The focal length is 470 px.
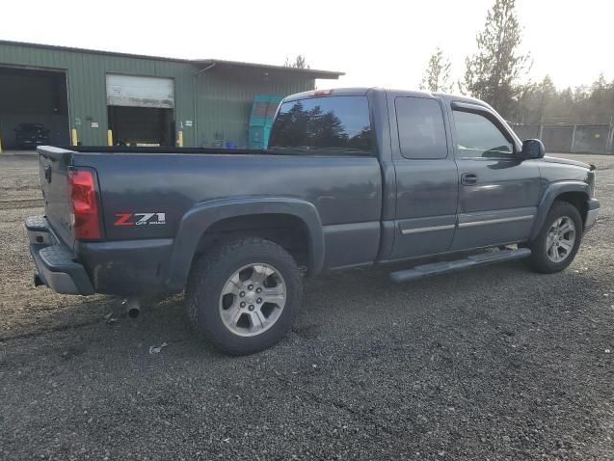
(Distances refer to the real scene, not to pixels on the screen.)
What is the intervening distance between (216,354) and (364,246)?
144 cm

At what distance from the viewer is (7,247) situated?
5883 mm

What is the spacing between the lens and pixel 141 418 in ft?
8.65

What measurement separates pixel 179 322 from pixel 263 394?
4.32 feet

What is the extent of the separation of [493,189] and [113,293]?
356 cm

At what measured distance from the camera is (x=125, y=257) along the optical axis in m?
2.92

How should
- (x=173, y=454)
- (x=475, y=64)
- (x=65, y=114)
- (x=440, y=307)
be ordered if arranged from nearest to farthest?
(x=173, y=454) < (x=440, y=307) < (x=65, y=114) < (x=475, y=64)

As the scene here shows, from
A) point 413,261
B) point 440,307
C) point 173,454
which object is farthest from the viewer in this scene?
point 413,261

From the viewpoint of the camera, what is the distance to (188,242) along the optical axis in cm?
307

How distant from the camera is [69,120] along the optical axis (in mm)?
21036

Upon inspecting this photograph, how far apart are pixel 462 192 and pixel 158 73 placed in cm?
2106

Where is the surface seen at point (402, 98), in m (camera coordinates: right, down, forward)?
(0.83, -1.15, 4.12)

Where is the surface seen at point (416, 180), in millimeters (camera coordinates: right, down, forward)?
(940, -425, 4040)

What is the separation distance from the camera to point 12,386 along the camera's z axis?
9.55ft

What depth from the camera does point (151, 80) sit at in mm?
22289

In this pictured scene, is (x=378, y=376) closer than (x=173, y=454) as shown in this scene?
No

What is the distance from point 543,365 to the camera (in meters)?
3.33

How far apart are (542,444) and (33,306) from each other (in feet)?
13.1

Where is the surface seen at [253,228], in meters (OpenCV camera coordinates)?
(-0.41, -0.02, 3.57)

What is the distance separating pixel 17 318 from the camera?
12.6 feet

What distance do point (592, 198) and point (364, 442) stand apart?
4745 mm

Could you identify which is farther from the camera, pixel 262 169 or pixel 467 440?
pixel 262 169

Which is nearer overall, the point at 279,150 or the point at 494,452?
the point at 494,452
